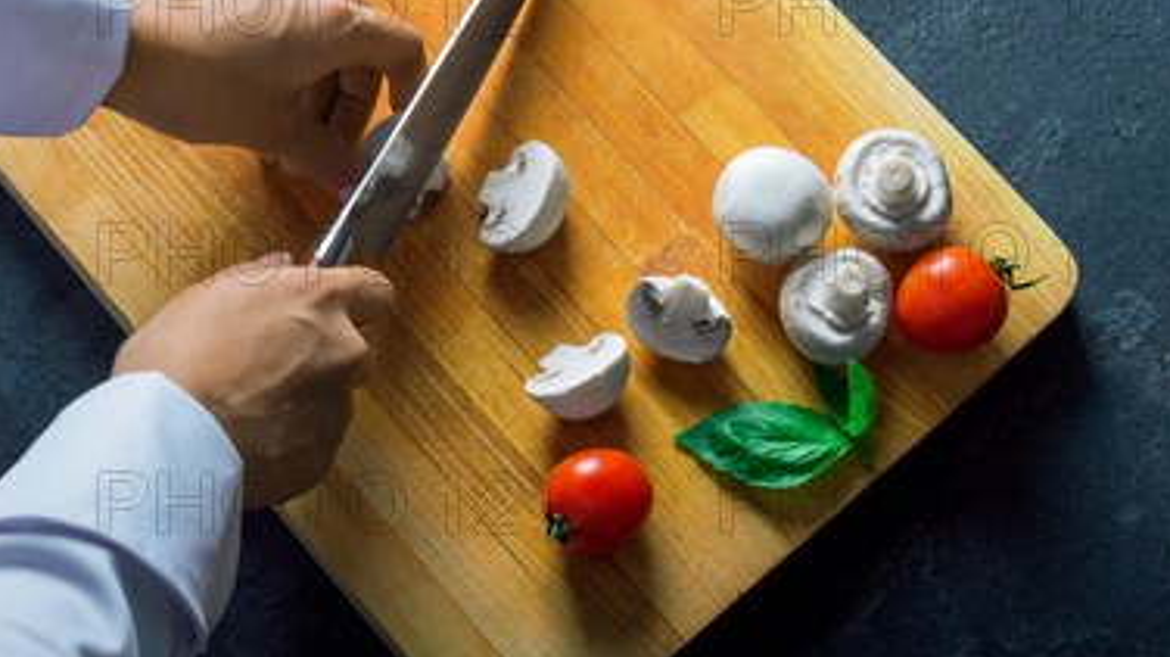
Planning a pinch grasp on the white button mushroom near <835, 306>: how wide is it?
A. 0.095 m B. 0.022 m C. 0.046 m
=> C.
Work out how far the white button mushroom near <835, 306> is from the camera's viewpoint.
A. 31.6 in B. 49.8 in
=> B.
